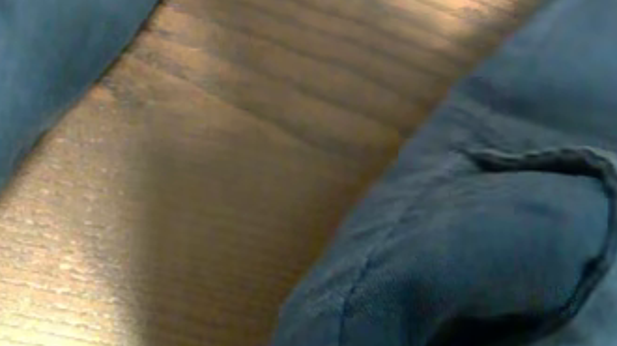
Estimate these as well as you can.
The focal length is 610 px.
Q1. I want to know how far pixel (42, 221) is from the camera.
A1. Approximately 21.4 cm.

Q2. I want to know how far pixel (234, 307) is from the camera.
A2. Approximately 22.5 cm.

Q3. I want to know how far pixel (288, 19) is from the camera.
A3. Approximately 25.5 cm.

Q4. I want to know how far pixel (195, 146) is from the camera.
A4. Approximately 23.4 cm.

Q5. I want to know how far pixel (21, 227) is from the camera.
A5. Approximately 21.2 cm.

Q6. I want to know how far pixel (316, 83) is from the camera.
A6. Approximately 25.2 cm.

